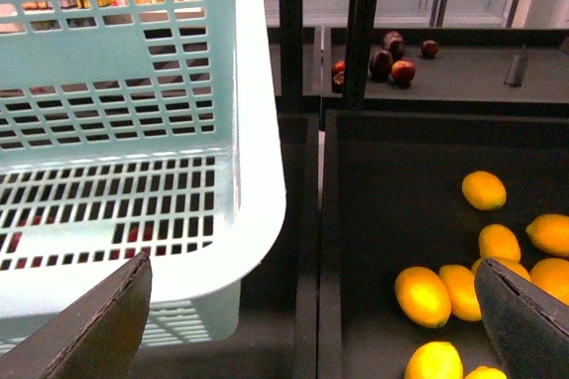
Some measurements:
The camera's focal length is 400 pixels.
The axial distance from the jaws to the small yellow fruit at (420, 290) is 11.0 inches.
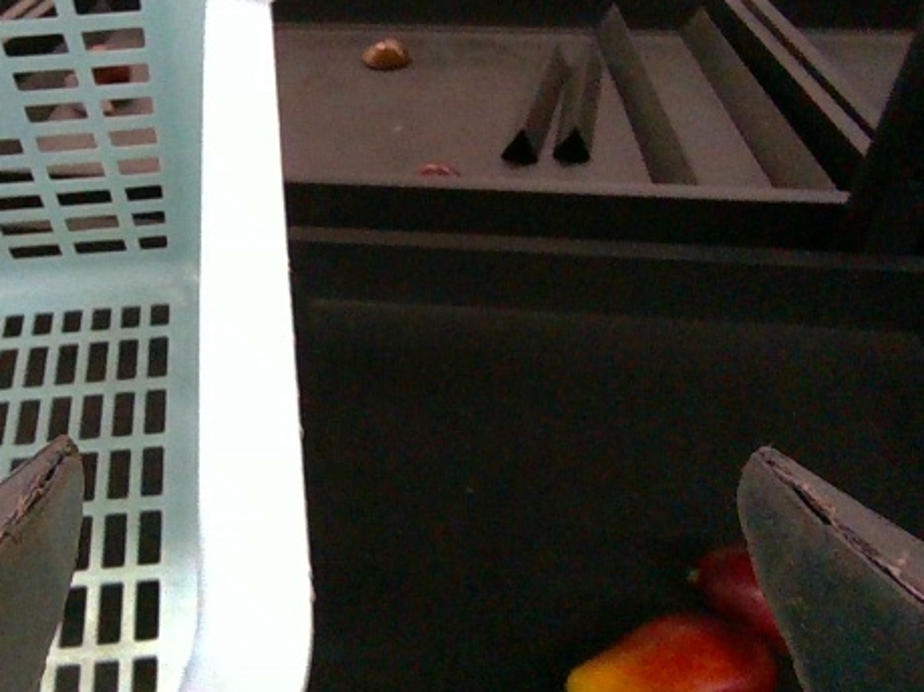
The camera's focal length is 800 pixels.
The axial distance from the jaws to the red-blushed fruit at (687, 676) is 7.8 inches.
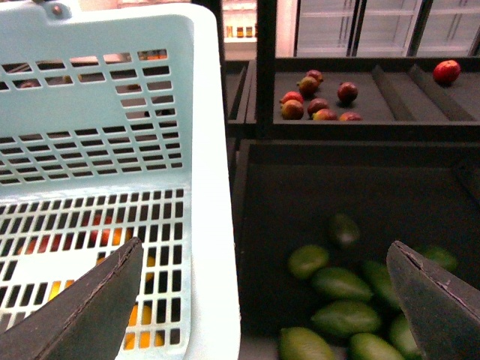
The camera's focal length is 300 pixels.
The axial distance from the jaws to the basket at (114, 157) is 8.9 inches.
